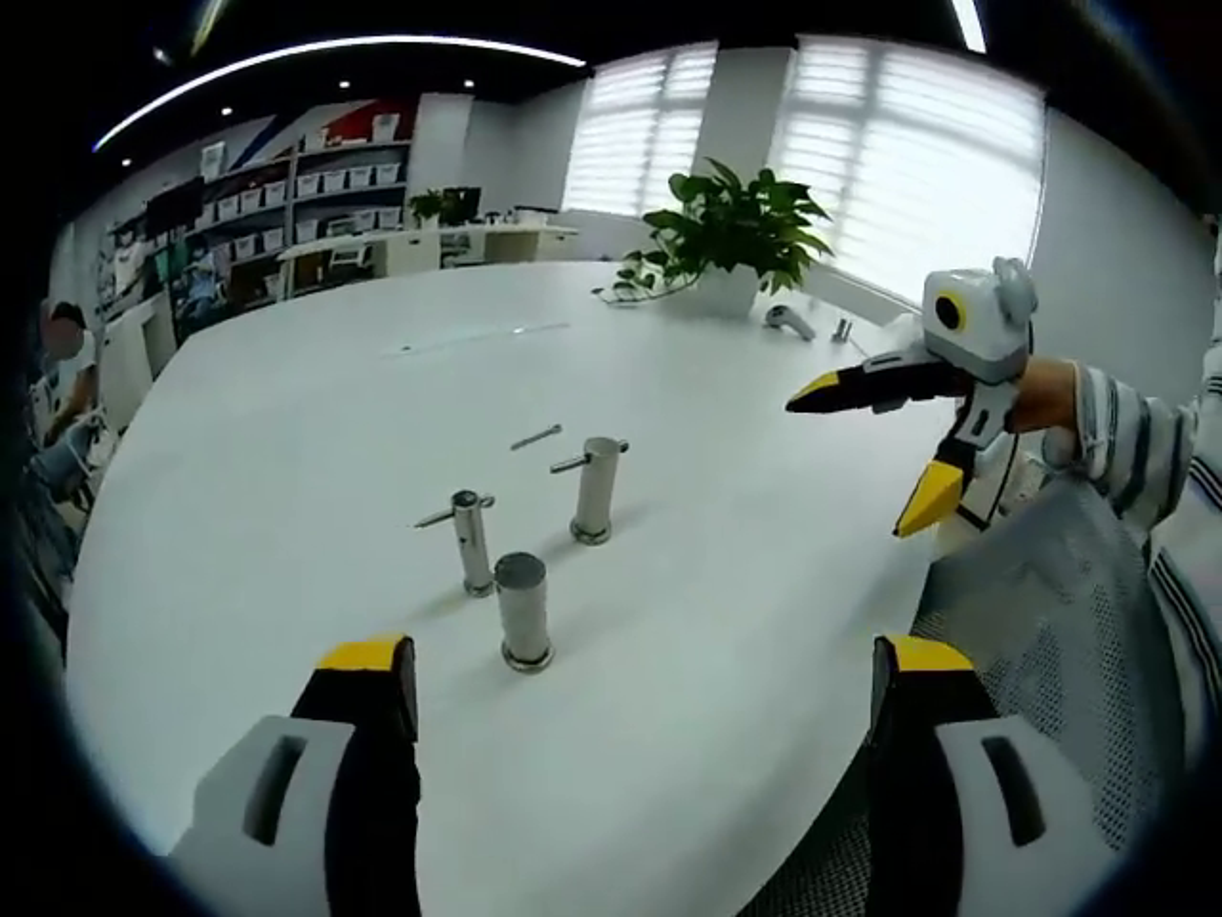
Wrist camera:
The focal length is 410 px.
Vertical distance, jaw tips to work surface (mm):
71
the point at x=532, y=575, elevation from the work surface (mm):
65
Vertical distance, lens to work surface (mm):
183
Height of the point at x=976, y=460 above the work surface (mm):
123
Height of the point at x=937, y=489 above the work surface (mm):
106
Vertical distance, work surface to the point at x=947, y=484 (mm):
110
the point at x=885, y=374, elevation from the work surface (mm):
124
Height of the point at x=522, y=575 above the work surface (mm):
64
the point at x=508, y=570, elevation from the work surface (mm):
65
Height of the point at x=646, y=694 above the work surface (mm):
0
